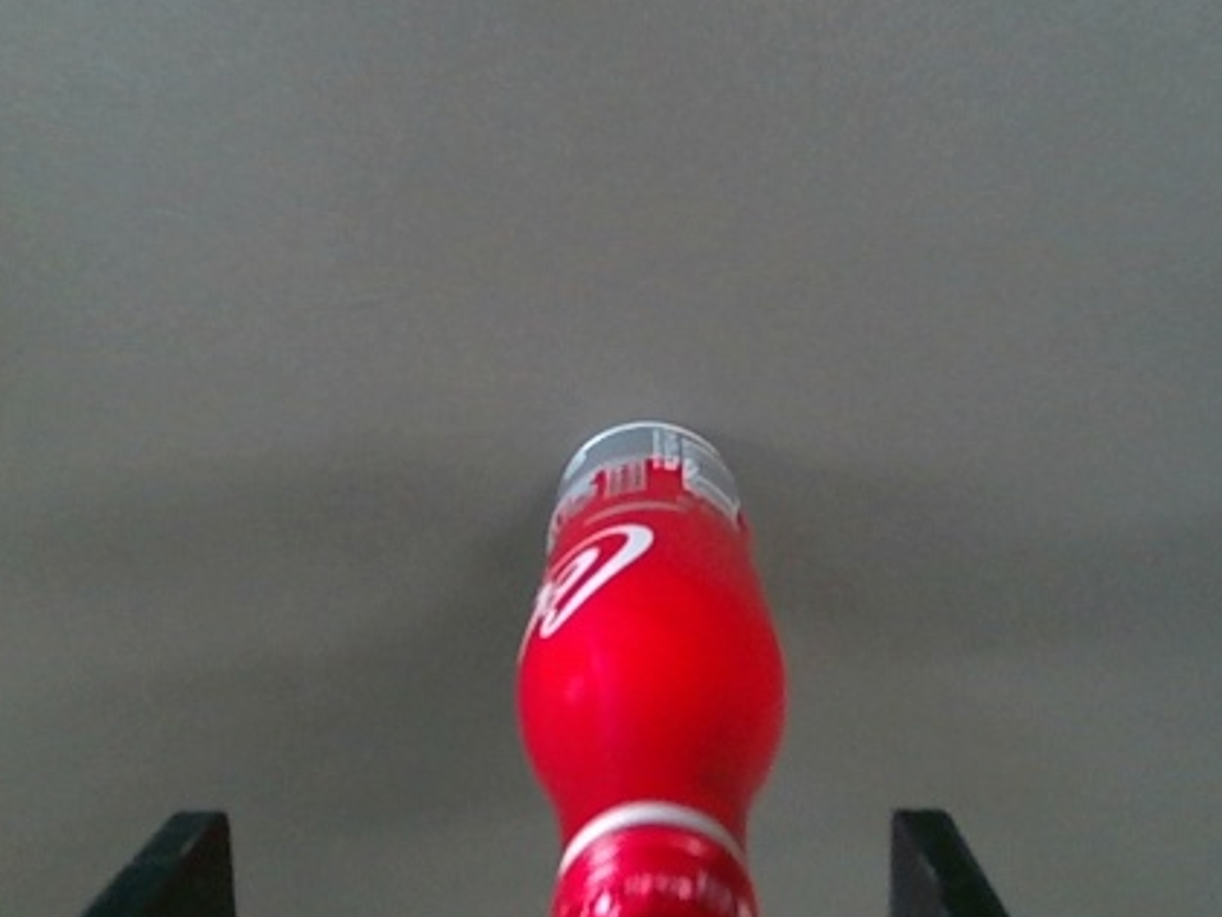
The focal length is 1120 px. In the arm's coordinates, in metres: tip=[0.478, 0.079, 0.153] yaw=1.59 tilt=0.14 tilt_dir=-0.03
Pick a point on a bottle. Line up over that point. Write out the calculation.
Bottle: at (648, 671)
Spot straight below the gripper: (549, 832)
Gap right in the picture ≈ 0.014 m
Gap up in the picture ≈ 0.012 m
Picture right, in the arm's axes = (cos(yaw), sin(yaw)) = (cos(1.59), sin(1.59)) = (-0.019, 1.000)
Picture up, in the arm's axes = (-sin(yaw), cos(yaw)) = (-1.000, -0.019)
Move = gap right × picture right + gap up × picture up = 0.014 × (-0.019, 1.000) + 0.012 × (-1.000, -0.019) = (-0.012, 0.014) m
Target = tip + move = (0.478, 0.079) + (-0.012, 0.014) = (0.466, 0.093) m
Distance to move = √((-0.012)² + 0.014²) = 0.018 m
Lined up to begin with (within 0.02 m)? 0.018 < 0.02, so yes
